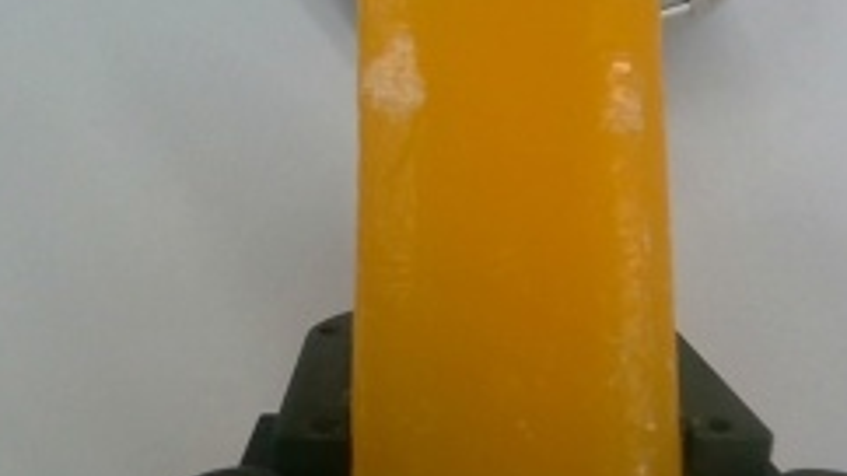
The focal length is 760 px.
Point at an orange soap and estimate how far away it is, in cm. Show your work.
Location: (512, 400)
Edge pixels: (360, 333), (671, 323)
Apparent size = sqrt((671 - 360)^2 + (333 - 323)^2) = 311 px
Physical size ≈ 2.9 cm
Distance from the camera = focal length * physical size / apparent size = 760 * 2.9 / 311 = 7.1 cm
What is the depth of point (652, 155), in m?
0.072
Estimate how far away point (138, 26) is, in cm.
21.7
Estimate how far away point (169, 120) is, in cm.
21.2
